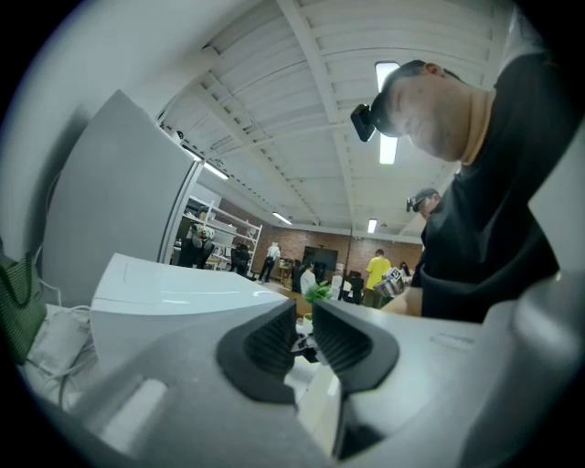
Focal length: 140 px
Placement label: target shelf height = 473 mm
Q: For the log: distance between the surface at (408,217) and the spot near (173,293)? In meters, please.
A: 4.57
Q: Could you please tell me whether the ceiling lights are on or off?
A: They are on
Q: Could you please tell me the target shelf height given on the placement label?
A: 473 mm
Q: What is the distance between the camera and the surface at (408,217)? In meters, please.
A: 3.26
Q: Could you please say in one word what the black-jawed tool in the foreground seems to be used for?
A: Gripping
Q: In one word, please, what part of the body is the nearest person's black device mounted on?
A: Head
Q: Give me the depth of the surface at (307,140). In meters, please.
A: 1.93
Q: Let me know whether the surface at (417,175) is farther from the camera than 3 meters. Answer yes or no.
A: No.
